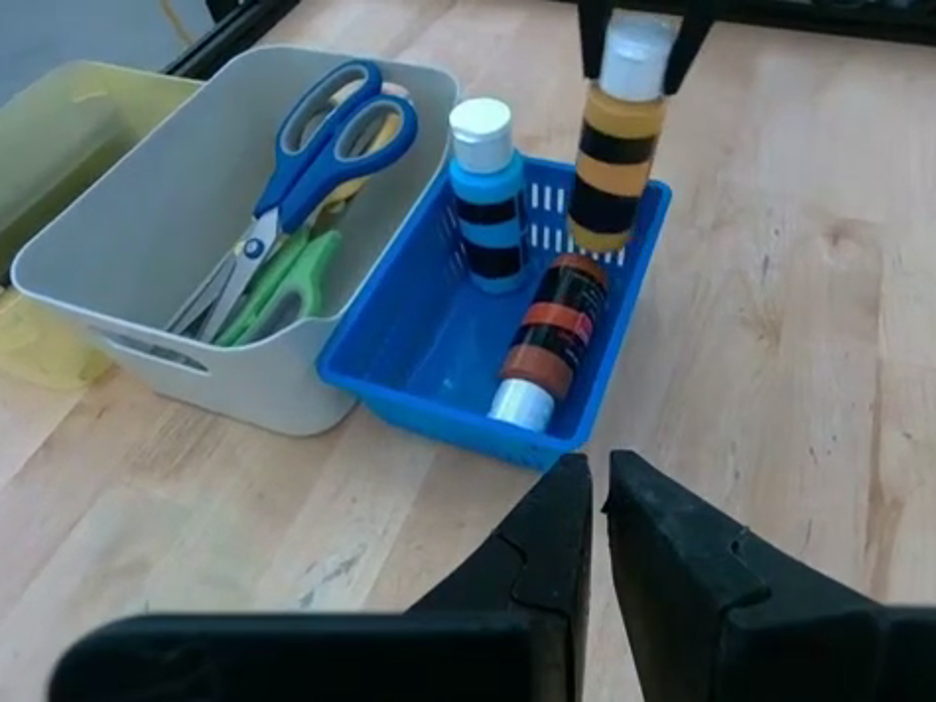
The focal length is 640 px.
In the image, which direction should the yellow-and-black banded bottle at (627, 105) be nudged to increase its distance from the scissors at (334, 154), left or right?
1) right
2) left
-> 1
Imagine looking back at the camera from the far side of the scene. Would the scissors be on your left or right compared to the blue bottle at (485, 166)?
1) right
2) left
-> 1
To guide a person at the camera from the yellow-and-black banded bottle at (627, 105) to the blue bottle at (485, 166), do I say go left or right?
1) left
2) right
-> 1
